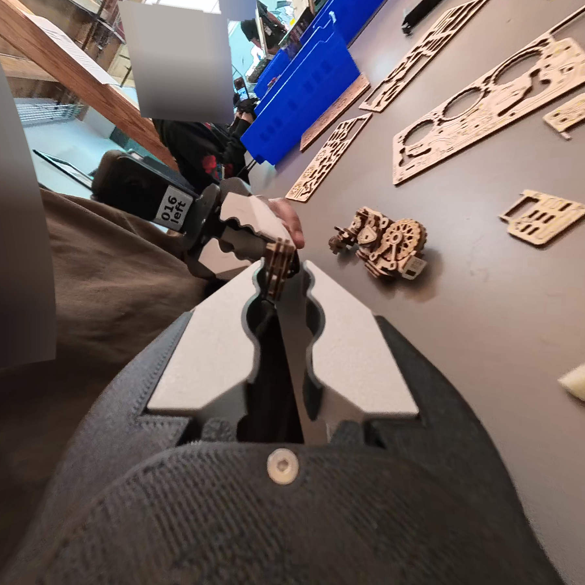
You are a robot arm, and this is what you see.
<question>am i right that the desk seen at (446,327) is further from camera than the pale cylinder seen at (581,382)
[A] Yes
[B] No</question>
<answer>[A] Yes</answer>
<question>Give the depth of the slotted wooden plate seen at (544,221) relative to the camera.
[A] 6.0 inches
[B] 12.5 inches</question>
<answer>[A] 6.0 inches</answer>
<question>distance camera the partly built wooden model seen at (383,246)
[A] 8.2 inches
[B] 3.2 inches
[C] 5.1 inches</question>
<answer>[A] 8.2 inches</answer>
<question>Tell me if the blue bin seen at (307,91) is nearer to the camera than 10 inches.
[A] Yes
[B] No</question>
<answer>[B] No</answer>
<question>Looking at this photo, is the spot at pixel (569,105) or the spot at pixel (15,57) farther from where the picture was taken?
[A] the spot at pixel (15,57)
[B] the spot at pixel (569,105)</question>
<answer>[A] the spot at pixel (15,57)</answer>
